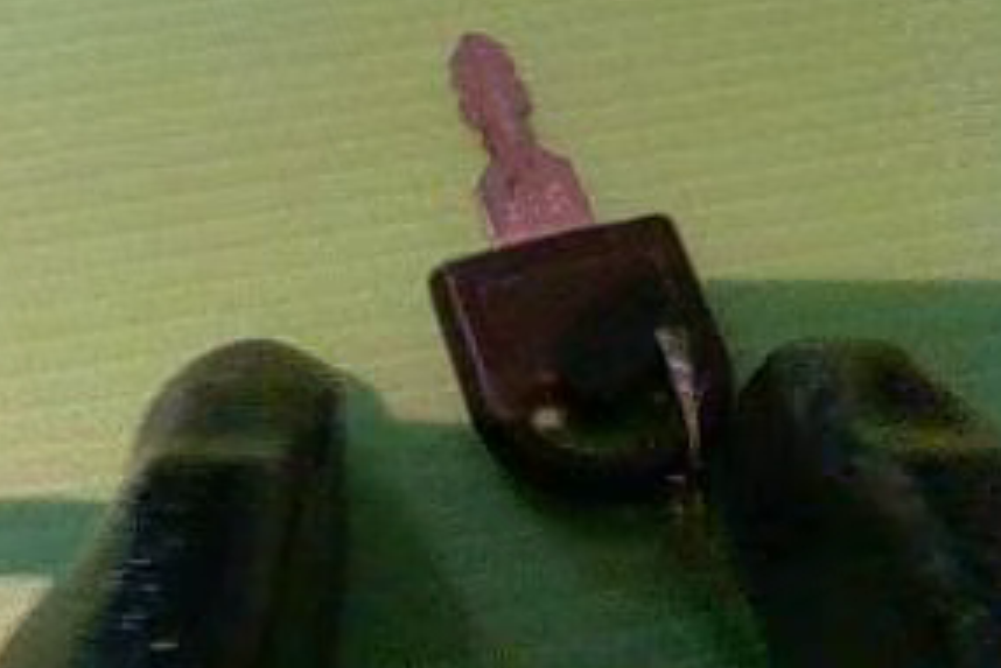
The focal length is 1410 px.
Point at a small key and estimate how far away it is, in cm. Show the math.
Location: (568, 340)
Endpoints: (438, 317), (670, 221)
Size in the image = √((670 - 438)² + (317 - 221)²) = 251 px
True size ≈ 2.1 cm
Distance from the camera = focal length × true size / size in the image = 1410 × 2.1 / 251 = 11.8 cm
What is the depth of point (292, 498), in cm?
8.1
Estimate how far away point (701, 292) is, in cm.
11.2
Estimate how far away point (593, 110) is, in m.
0.123
